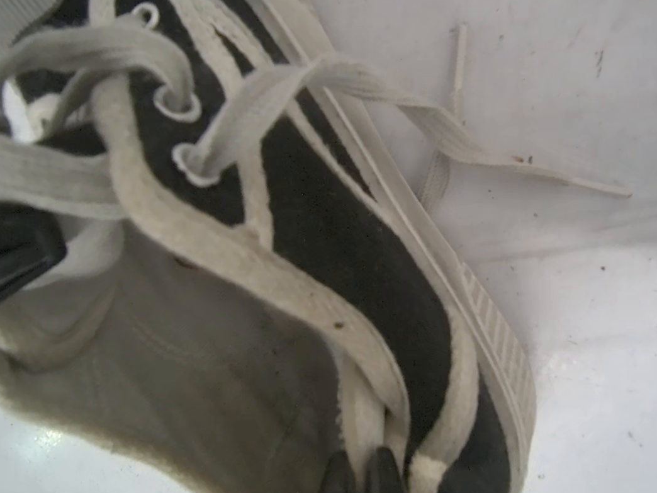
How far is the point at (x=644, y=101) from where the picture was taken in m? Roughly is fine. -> The point at (x=644, y=101) sits 0.11 m from the camera.
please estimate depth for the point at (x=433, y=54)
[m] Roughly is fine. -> The photo places the point at (x=433, y=54) at a depth of 0.13 m.
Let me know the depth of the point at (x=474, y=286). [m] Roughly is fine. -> The point at (x=474, y=286) lies at roughly 0.14 m from the camera.
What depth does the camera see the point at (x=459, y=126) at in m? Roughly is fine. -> The point at (x=459, y=126) sits 0.13 m from the camera.
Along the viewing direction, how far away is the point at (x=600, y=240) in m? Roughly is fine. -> The range from the camera to the point at (x=600, y=240) is 0.13 m.
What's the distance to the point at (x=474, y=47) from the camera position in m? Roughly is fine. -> The camera is separated from the point at (x=474, y=47) by 0.13 m.
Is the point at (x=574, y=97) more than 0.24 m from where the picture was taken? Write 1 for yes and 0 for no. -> 0
